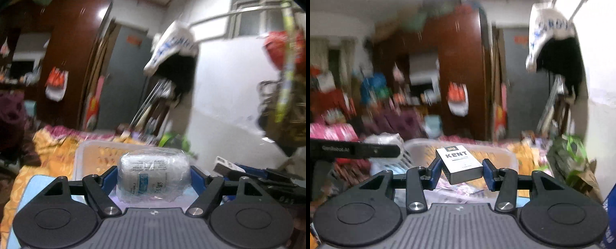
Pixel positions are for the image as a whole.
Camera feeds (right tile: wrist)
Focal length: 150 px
Question: Does point (366, 16) lie farther from the camera than the KENT box at (461, 163)? Answer yes or no.
Answer: Yes.

Question: Which is closer: point (504, 76), point (569, 35)?
Answer: Point (569, 35).

Question: point (466, 14) vs point (419, 29), which is further away
Answer: Point (419, 29).

Question: Compute the norm of the vector from point (427, 174) to the KENT box at (461, 163).
Answer: Approximately 0.1ft.

